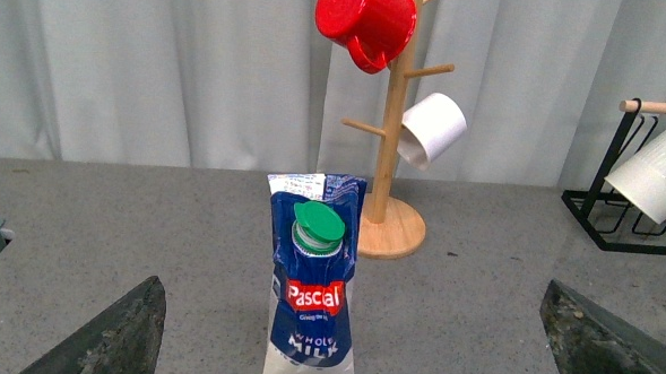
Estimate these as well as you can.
[INFO] the red mug along-axis distance ahead of gripper: 33.6 cm
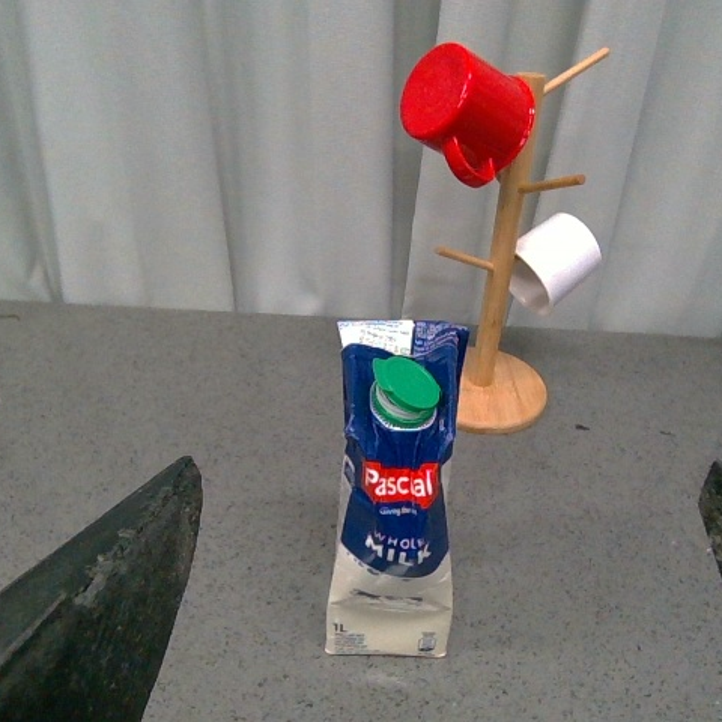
[INFO] the red mug along-axis distance ahead of gripper: 33.7 cm
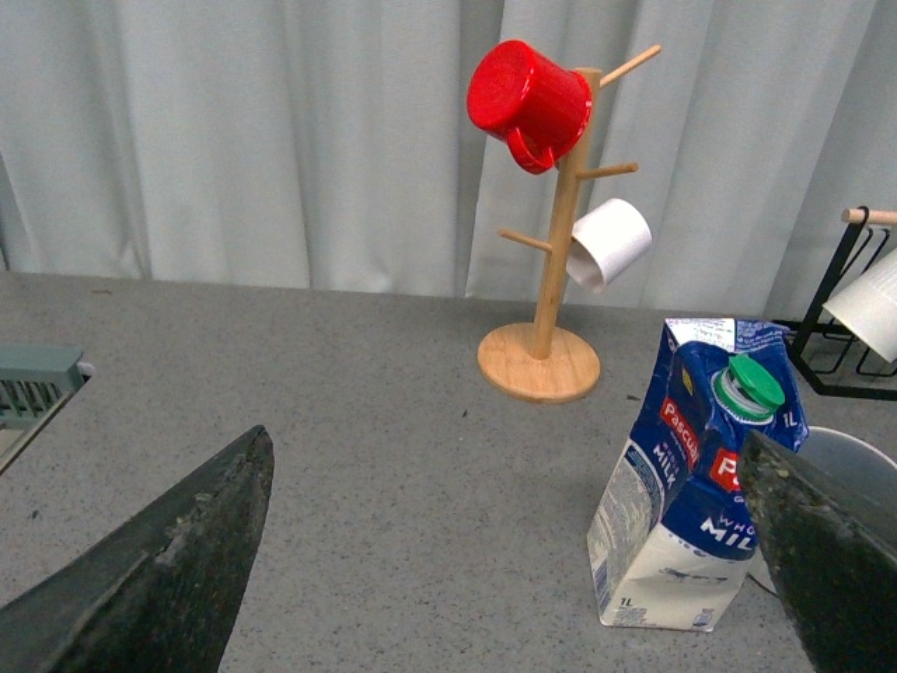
[INFO] the red mug along-axis distance ahead of gripper: 33.9 cm
